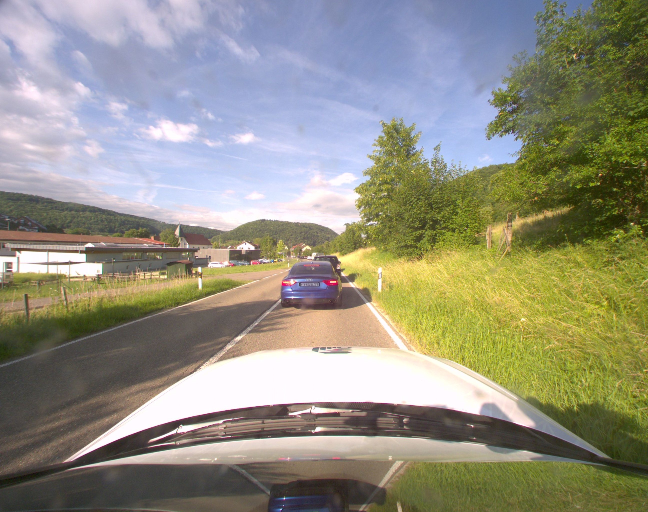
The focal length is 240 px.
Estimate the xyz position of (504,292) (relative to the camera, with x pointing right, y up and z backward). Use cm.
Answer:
(366, -79, -505)

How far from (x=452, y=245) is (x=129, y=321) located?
1559 cm

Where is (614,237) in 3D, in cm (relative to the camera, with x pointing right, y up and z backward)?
(619, 37, -524)

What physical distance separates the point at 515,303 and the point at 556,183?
116 inches

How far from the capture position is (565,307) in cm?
425

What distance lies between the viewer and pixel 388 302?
24.1 feet

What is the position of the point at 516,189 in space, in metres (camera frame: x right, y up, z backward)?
(5.39, 1.84, -6.94)

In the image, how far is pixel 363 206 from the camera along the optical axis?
79.9 feet

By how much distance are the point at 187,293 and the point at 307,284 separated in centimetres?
520

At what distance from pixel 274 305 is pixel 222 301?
2.15 m

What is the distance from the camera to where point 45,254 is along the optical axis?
42369 mm

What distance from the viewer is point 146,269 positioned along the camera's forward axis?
5250 centimetres

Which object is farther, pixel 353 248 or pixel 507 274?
pixel 353 248

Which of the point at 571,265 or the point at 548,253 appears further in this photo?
the point at 548,253

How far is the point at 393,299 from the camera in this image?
752 centimetres

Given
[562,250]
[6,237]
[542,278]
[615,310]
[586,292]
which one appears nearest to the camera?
[615,310]

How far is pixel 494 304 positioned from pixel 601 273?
106 inches

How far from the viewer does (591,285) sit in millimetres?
4698

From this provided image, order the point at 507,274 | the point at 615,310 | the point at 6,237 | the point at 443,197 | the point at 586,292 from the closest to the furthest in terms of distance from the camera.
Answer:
the point at 615,310 < the point at 586,292 < the point at 507,274 < the point at 443,197 < the point at 6,237

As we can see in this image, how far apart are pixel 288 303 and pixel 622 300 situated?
6.63 metres

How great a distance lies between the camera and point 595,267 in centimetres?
570

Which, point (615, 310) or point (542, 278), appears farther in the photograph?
point (542, 278)

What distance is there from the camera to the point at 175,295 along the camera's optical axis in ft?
28.0
